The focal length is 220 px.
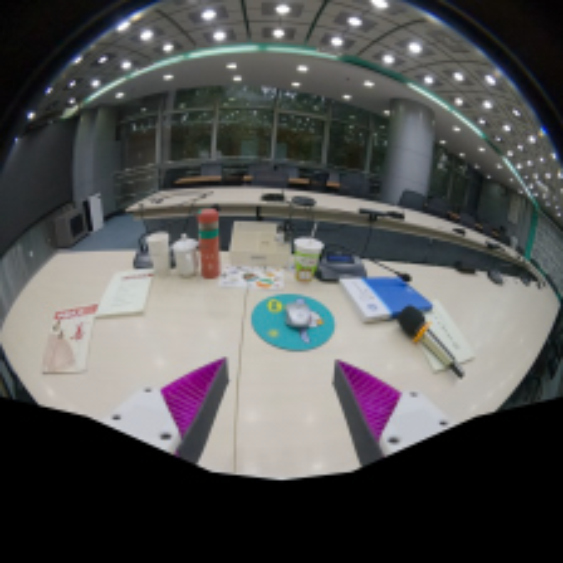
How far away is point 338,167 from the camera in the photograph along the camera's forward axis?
16.199 ft

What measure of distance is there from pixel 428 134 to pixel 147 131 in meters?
6.040

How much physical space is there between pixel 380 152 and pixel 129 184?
6.466 meters

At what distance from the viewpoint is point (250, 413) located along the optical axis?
1.118ft

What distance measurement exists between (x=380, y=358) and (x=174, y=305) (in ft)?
1.862

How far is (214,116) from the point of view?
12.524 ft

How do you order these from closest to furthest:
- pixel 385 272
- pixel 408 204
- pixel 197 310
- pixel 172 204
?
pixel 197 310 < pixel 385 272 < pixel 172 204 < pixel 408 204

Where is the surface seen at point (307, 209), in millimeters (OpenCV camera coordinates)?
(212, -579, 1724)

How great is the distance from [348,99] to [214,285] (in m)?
5.362

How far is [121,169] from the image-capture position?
149.05 inches

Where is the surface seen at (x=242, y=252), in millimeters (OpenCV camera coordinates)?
(-141, -102, 780)

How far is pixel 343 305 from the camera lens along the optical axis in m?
0.649

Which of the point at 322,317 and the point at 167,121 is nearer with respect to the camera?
the point at 322,317

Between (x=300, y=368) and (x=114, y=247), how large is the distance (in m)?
3.367

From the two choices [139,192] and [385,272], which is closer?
[385,272]

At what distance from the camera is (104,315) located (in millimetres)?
474

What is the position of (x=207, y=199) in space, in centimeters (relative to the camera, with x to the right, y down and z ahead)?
(-66.1, -71.9, 178.3)

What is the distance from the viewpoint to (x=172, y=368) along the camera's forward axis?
398 millimetres

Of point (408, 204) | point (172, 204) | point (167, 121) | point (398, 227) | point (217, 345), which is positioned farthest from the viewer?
point (167, 121)

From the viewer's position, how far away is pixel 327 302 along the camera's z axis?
654mm

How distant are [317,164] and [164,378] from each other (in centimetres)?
555.4

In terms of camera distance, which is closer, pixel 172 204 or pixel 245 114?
pixel 172 204

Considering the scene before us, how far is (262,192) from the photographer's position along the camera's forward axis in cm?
220.9
